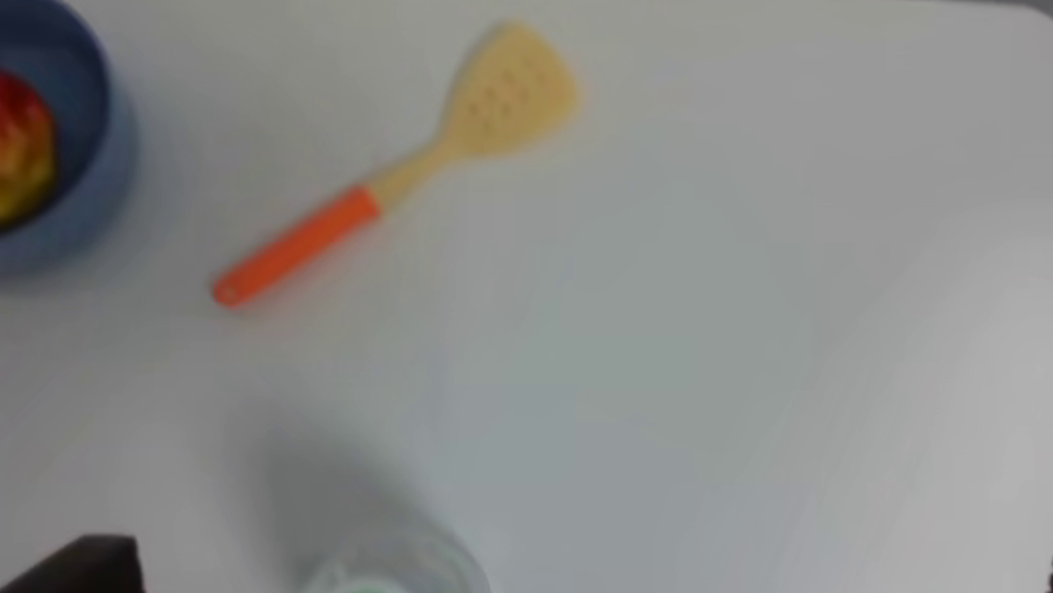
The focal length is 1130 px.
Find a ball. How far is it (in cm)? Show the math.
Pixel: (12, 145)
Edge pixels: (15, 79), (15, 220)
Size in the image = 220 - 79 = 141 px
Actual size ≈ 5.6 cm
Distance = focal length × actual size / size in the image = 1130 × 5.6 / 141 = 44.9 cm
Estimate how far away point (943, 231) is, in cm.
51.0
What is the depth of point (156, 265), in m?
0.487
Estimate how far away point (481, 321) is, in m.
0.490
